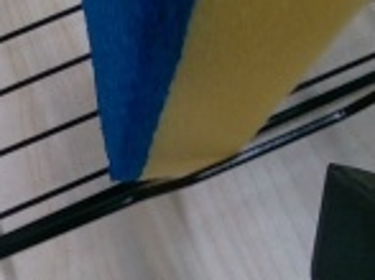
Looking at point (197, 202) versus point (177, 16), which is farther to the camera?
point (197, 202)

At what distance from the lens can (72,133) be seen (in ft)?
0.649

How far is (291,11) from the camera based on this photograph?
78 millimetres

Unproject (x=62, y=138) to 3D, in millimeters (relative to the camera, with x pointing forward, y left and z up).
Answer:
(197, 45, 0)

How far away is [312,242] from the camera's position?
19.5 cm

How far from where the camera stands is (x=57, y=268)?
0.596 feet

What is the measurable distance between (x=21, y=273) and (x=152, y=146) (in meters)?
0.088

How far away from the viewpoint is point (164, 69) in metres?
0.087

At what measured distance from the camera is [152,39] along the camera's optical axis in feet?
0.256

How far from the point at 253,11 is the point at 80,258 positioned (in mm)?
130

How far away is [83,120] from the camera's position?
0.653ft

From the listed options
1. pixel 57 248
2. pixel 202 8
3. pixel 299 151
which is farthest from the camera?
pixel 299 151

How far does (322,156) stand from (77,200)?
0.087 m

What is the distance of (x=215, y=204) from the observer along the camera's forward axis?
19.6 cm

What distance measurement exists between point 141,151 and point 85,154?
0.078 m

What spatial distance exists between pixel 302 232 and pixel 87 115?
0.276 feet

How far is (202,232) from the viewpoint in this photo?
19.2cm

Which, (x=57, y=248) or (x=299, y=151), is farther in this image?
(x=299, y=151)

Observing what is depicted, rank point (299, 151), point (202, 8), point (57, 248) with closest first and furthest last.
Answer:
1. point (202, 8)
2. point (57, 248)
3. point (299, 151)

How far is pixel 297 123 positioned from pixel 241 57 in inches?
4.91

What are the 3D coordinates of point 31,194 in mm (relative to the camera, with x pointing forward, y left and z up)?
(188, 54, -19)

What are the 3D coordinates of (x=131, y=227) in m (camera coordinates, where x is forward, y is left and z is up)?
(0.190, 0.020, -0.030)
